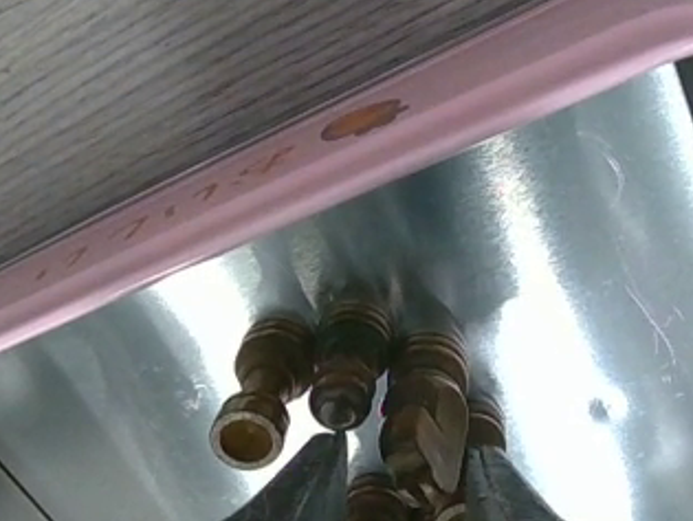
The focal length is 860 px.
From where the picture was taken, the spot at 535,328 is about 17.3 cm away.
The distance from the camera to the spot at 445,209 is 16.6 cm.
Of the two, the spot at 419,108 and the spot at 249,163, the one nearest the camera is the spot at 419,108.
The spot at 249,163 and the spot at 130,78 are 3.2 cm apart.
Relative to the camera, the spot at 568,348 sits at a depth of 17.4 cm.
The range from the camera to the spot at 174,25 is 16.2 cm.
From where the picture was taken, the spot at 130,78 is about 16.7 cm away.
